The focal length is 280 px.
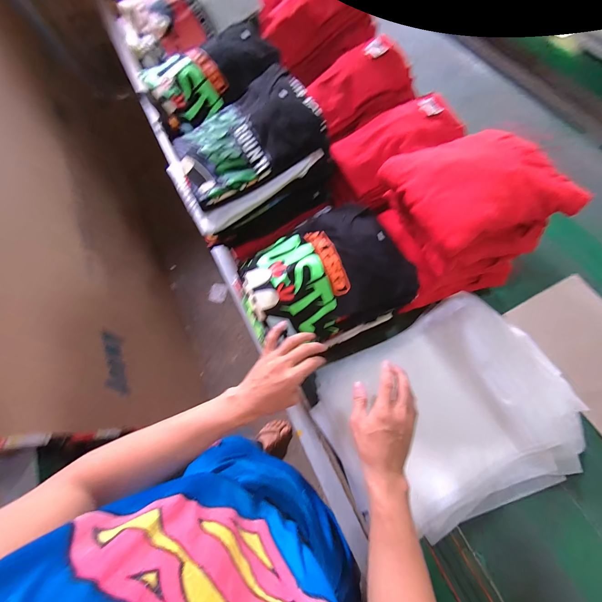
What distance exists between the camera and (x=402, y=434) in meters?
0.392

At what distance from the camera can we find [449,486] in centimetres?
49.4

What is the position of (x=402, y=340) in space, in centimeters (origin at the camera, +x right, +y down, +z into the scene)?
(22.4, 8.7, 61.7)

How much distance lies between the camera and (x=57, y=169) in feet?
4.013

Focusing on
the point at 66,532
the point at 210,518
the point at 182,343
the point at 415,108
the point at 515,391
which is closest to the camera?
the point at 66,532

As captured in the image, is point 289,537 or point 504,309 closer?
point 289,537

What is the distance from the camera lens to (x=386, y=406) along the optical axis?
15.61 inches

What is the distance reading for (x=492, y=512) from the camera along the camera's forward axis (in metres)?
0.500

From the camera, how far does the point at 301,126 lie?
1.686 ft

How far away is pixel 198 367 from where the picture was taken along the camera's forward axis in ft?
4.660

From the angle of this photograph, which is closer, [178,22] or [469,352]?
[469,352]

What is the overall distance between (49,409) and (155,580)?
2.215ft

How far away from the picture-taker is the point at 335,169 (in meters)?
0.624

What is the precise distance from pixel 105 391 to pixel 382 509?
2.602 ft

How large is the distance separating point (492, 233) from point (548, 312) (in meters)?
0.426

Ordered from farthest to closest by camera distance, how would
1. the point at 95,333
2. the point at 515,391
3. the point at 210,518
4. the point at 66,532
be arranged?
the point at 95,333
the point at 515,391
the point at 210,518
the point at 66,532

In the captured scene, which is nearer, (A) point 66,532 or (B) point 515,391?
(A) point 66,532

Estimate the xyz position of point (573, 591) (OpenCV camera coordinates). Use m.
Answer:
(0.443, 0.471, 0.452)

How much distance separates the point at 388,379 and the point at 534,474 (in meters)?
0.372

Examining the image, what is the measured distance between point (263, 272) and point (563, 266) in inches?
30.83

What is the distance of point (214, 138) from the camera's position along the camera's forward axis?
21.90 inches

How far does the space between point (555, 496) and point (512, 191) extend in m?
0.548

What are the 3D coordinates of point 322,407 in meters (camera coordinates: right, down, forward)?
(0.042, 0.212, 0.554)
